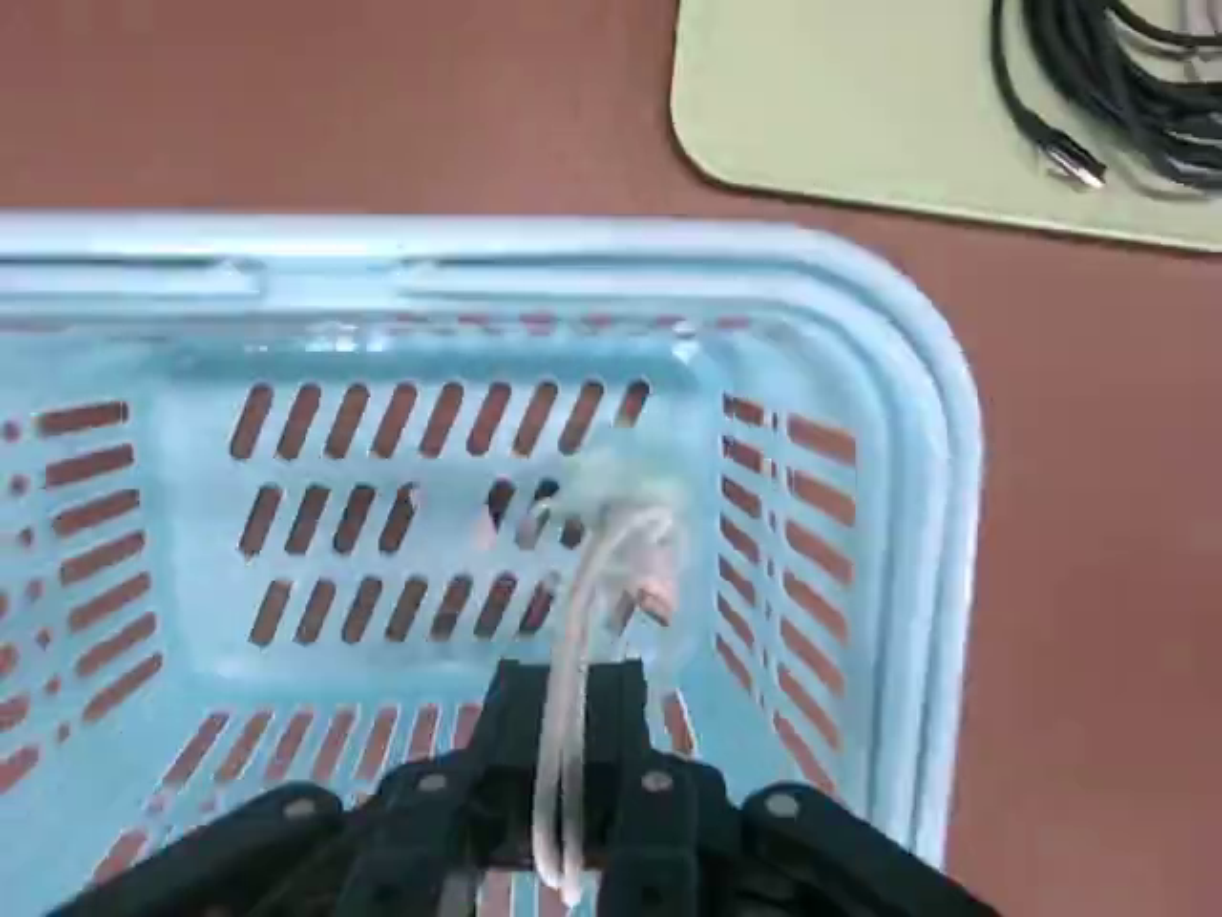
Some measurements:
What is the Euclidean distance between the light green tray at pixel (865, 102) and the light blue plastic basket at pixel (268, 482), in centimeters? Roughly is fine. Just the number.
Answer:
33
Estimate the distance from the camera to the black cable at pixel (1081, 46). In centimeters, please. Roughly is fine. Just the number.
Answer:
33
